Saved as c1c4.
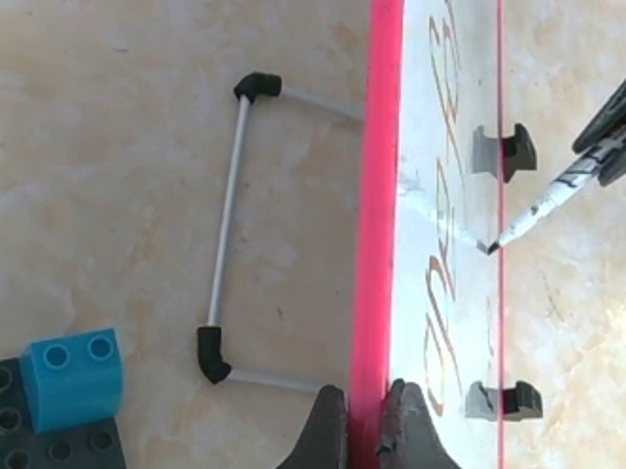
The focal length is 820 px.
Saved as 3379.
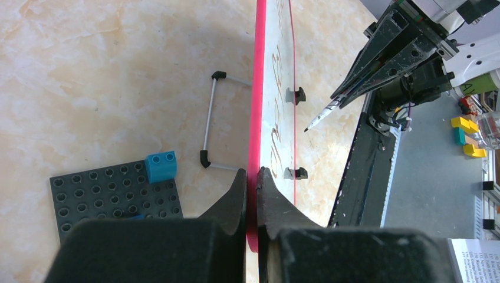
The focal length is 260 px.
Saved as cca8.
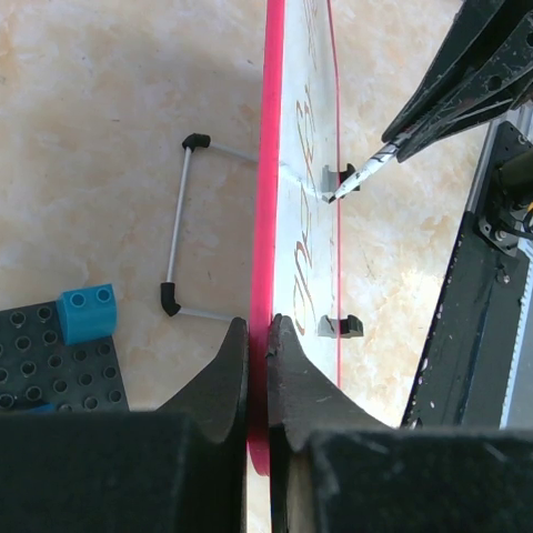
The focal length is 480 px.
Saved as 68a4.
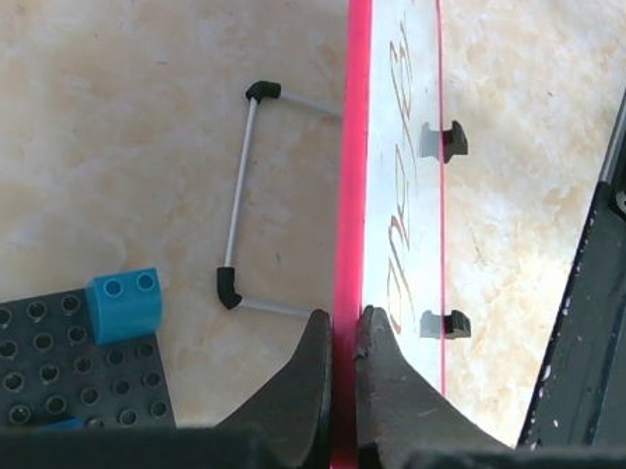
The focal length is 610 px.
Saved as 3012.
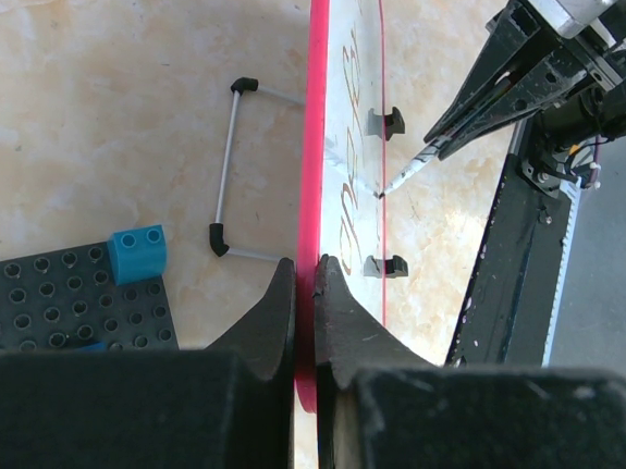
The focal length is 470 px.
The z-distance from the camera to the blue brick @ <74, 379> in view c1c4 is 300 mm.
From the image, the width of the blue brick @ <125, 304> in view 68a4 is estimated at 34 mm.
